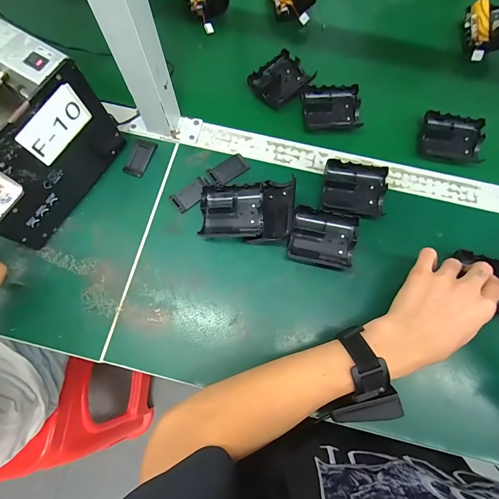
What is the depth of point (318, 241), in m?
0.377
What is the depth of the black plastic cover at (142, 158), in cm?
43.4
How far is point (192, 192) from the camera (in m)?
0.417
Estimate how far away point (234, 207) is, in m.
0.380
